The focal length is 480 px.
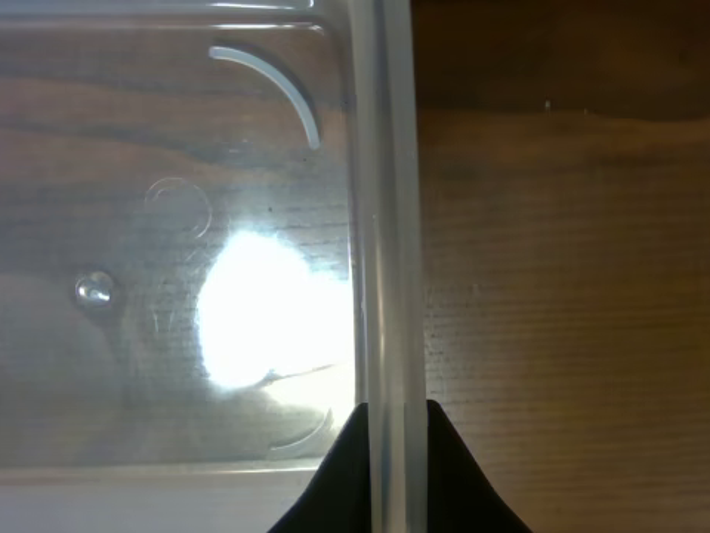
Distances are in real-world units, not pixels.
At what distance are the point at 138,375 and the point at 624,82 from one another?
0.616 feet

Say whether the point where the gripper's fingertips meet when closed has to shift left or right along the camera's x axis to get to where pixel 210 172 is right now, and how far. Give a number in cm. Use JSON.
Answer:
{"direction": "left", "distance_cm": 5.1}

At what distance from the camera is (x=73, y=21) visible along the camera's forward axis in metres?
0.136

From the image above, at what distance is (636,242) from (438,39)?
9.1 cm

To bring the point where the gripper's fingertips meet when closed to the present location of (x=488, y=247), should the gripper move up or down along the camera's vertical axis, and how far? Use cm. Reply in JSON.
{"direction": "up", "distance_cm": 4.0}

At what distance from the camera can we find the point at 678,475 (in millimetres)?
189

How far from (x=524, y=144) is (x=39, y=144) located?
5.73 inches

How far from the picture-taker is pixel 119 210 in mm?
156

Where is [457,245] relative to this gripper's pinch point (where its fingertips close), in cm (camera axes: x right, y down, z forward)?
(2.7, -4.1, 6.0)

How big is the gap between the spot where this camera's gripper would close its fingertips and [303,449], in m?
0.103

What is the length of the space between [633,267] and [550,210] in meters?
0.037

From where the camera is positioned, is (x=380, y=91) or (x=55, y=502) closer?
(x=380, y=91)

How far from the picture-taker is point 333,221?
153 mm

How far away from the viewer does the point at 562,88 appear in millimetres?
135

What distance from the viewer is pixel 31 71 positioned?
14.1 cm

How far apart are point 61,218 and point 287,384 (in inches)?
3.61

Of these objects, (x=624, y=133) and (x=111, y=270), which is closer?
(x=624, y=133)

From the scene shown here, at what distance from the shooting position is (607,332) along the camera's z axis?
16.5cm

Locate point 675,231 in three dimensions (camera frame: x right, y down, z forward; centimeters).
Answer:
(10.5, -1.1, 14.9)

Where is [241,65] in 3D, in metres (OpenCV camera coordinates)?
(-0.032, -0.057, 0.137)

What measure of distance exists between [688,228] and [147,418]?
203 millimetres

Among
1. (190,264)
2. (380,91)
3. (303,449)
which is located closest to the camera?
(380,91)

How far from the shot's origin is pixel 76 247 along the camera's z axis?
16.2cm

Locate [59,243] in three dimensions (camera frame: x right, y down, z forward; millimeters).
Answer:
(-95, -7, 161)

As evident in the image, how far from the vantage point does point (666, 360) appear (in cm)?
16.8

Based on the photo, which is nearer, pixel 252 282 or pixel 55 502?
pixel 252 282

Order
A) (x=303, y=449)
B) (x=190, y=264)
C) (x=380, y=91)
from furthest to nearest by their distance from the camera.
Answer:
(x=303, y=449) → (x=190, y=264) → (x=380, y=91)
